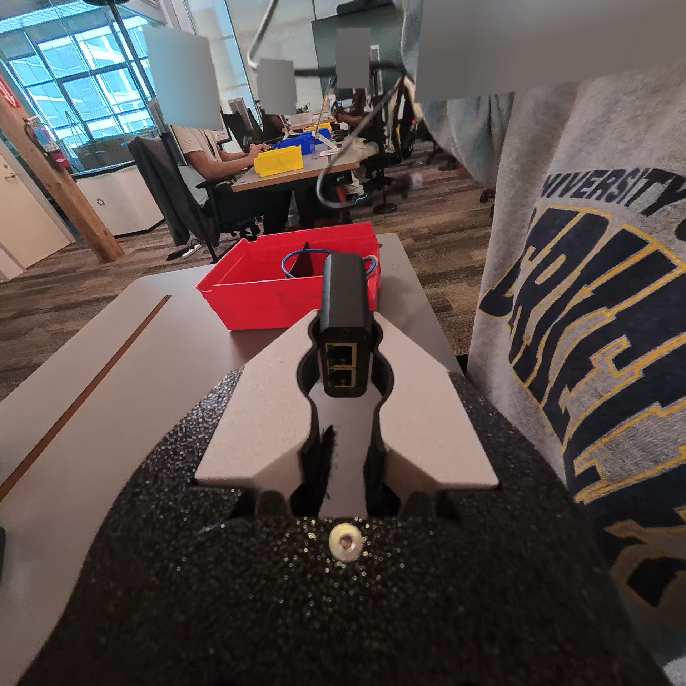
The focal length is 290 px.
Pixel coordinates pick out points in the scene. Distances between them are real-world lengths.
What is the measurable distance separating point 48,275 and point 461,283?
4.238 meters

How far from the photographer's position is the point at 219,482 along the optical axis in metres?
0.063

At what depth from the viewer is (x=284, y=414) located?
0.258 ft

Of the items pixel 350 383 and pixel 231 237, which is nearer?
pixel 350 383

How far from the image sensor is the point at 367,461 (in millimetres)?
307

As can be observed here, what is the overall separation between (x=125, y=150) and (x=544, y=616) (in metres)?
5.945

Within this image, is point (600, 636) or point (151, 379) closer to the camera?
point (600, 636)

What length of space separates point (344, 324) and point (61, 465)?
47.7 centimetres

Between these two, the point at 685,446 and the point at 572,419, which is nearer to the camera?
the point at 685,446

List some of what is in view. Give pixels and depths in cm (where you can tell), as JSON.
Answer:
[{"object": "red bin", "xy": [274, 293], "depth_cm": 46.0}, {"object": "small black switch", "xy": [346, 315], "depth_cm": 11.3}, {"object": "grey sweatshirt", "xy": [593, 315], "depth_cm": 18.8}, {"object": "blue cord", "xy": [293, 259]}, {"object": "brown table", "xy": [155, 356], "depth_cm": 52.4}]

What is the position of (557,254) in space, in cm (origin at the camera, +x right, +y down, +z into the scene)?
(16.7, -6.9, 22.5)

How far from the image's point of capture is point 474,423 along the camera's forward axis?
76 mm

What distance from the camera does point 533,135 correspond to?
25.4 centimetres

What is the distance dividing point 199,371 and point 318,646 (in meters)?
0.487

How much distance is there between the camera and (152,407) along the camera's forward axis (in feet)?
1.392

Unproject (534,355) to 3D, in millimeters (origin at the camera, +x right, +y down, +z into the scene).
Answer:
(162, 10, 244)

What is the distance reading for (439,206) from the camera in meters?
2.810

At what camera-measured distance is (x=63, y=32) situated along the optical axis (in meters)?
3.831
